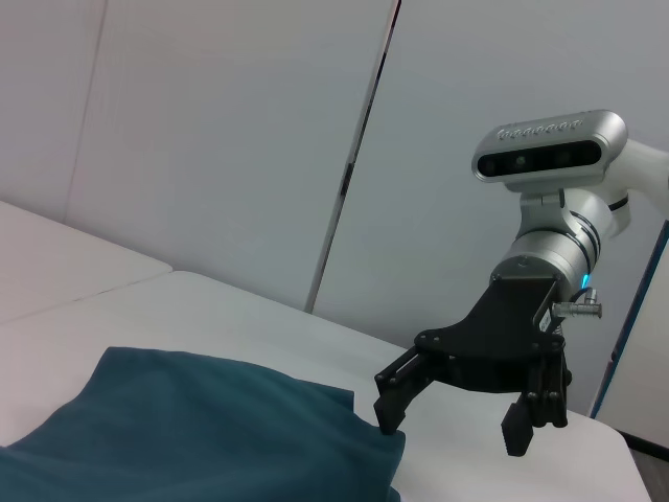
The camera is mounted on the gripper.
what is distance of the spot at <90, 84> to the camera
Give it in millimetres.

around 893 mm

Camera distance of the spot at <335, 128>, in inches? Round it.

around 32 in

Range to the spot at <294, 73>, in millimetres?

around 821 mm

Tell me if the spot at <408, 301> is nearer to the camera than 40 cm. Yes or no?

no

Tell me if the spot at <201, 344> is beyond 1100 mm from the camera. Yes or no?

no

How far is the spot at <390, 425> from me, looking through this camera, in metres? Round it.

around 0.38 m

